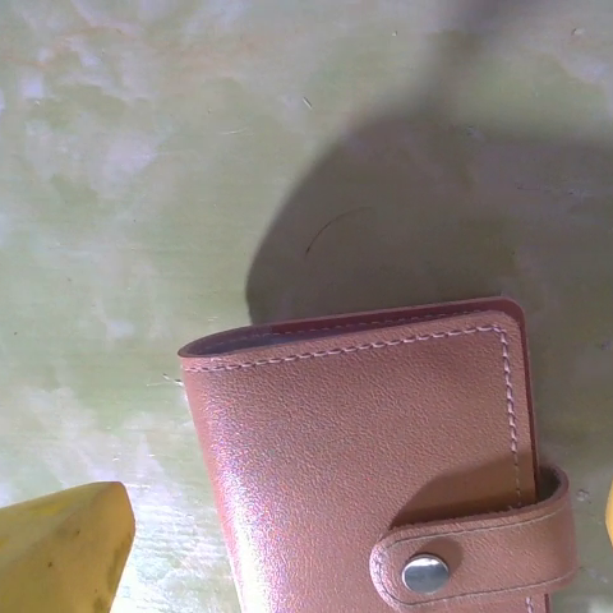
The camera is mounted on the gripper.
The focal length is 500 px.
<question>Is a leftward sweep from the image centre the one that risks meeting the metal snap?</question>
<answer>no</answer>
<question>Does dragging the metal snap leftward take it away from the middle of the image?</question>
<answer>no</answer>
